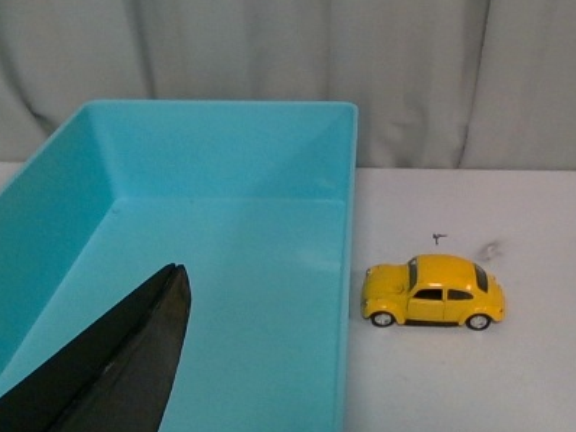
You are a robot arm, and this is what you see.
For the arm to point straight at the toy seen at (x=432, y=294), its up/down shift in the gripper's own frame is 0.229 m down.
The side of the gripper that the toy seen at (x=432, y=294) is on is the right.
Before approaching the box seen at (x=245, y=334), the arm must first move 0.091 m left and 0.253 m down.
For the fingertips to be even with the toy seen at (x=432, y=294), the arm must advance 0.228 m.
